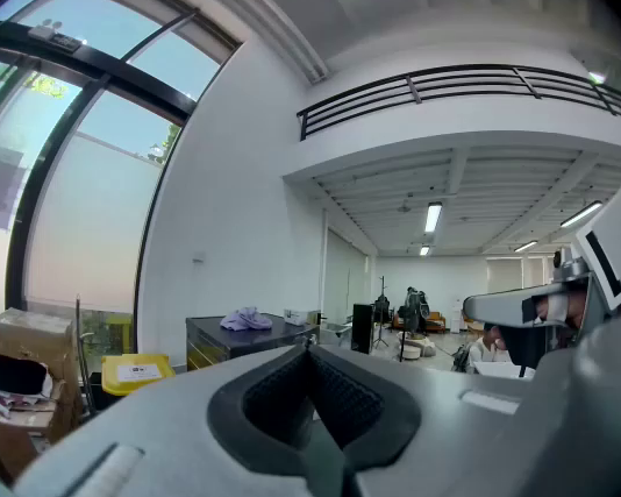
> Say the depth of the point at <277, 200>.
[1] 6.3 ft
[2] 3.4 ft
[1] 6.3 ft
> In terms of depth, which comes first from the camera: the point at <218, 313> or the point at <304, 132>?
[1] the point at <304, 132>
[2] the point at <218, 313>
[2] the point at <218, 313>
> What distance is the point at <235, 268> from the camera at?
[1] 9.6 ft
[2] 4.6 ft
[2] 4.6 ft
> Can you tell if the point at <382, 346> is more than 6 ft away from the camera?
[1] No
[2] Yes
[2] Yes
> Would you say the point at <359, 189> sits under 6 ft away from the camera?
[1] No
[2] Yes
[1] No
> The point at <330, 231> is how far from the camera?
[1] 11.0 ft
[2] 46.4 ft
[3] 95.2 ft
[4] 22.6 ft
[1] 11.0 ft
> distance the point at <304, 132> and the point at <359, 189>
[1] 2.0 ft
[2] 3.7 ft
[2] 3.7 ft
